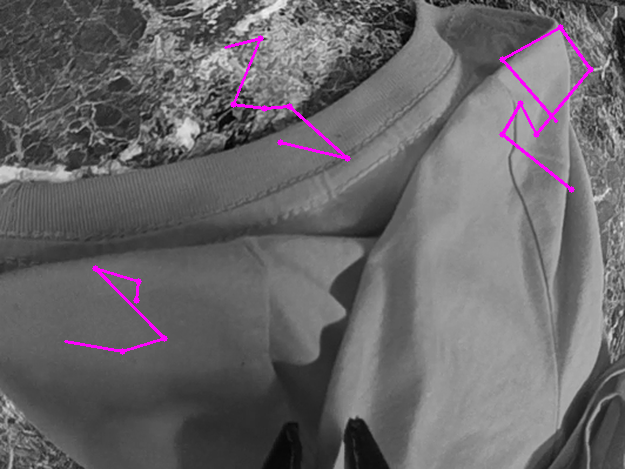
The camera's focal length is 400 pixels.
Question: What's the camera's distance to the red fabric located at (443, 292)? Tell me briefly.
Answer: 0.12 metres or so.

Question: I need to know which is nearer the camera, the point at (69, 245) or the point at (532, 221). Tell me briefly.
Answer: The point at (69, 245) is nearer.

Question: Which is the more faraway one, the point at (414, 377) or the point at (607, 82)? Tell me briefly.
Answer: It would be the point at (607, 82).

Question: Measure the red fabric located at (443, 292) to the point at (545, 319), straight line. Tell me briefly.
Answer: It comes to 0.06 metres.

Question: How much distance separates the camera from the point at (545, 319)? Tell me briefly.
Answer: It's 0.15 metres away.

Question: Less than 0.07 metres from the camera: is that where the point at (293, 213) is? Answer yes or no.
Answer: no

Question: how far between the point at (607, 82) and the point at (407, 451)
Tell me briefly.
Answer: The distance is about 0.29 metres.

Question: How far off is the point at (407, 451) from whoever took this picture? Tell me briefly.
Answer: It's about 0.11 metres away.

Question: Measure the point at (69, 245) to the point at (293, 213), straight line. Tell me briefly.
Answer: Somewhere around 0.06 metres.

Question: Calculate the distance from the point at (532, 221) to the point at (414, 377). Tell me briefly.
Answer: Roughly 0.08 metres in a straight line.

